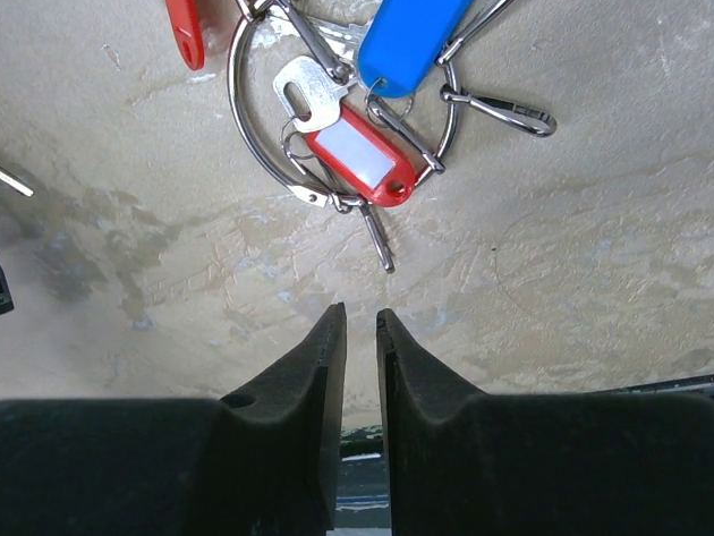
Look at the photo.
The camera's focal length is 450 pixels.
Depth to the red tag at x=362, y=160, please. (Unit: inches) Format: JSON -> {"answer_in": 7}
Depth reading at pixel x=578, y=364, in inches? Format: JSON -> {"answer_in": 9}
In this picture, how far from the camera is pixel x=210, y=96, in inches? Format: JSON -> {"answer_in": 7}
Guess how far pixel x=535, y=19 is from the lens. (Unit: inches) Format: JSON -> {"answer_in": 5}
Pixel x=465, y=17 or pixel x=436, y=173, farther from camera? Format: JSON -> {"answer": "pixel x=436, y=173"}
